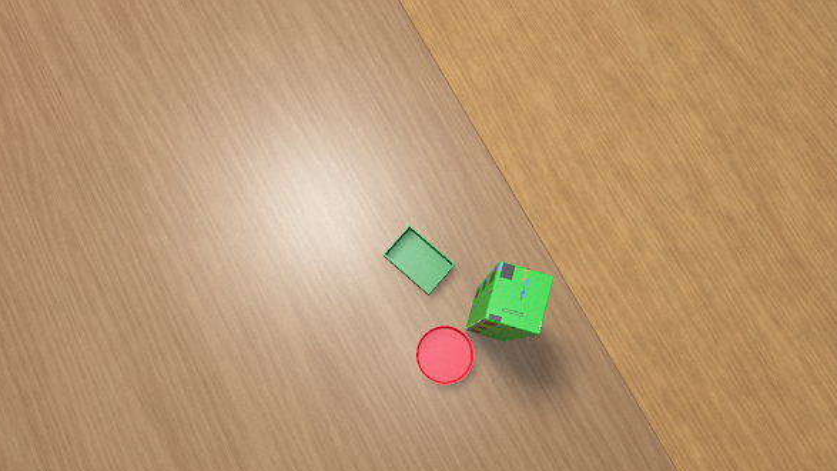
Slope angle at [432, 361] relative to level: 0°
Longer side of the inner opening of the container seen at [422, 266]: 65 millimeters
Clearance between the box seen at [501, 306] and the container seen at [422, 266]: 35 millimeters
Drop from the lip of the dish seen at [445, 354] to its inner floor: 13 millimeters
